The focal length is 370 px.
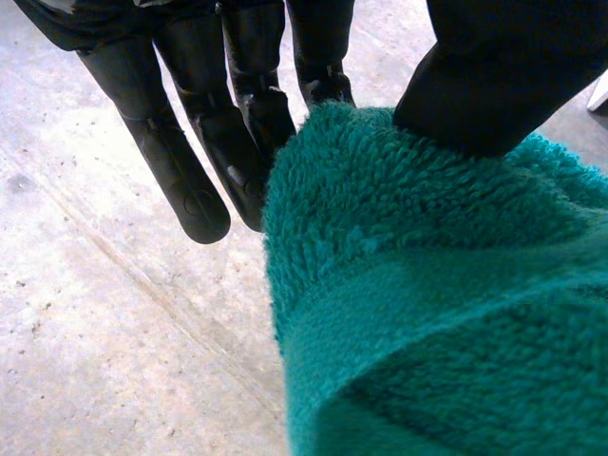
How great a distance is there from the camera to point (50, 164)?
778mm

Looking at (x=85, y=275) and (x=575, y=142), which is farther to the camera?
(x=575, y=142)

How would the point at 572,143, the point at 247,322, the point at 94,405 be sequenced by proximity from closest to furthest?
the point at 94,405, the point at 247,322, the point at 572,143

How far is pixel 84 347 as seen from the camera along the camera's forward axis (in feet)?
2.02

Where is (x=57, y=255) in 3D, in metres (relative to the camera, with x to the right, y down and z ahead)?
(-0.457, 0.044, 0.683)

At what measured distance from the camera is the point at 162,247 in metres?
0.74

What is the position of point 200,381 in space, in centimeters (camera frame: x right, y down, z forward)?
(-17.7, 25.6, 63.1)

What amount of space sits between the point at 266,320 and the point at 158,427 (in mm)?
248

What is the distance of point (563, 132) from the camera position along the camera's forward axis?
1.36 metres

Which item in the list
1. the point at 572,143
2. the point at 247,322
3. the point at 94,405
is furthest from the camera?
the point at 572,143

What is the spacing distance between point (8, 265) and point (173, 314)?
11.80 inches

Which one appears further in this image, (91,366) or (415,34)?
(415,34)

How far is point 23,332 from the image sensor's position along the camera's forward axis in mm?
604

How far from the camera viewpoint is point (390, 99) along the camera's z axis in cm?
116.6

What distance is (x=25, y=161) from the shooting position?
0.77 metres

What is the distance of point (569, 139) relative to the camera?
1342 millimetres

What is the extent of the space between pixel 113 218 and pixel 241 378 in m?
0.41

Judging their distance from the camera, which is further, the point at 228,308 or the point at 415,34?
the point at 415,34

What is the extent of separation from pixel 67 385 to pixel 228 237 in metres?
0.37

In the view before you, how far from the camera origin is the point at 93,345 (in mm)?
619

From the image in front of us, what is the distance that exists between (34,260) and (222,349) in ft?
1.23

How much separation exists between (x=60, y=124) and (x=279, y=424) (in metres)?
0.79

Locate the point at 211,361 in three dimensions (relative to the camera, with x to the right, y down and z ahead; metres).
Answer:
(-0.164, 0.229, 0.652)
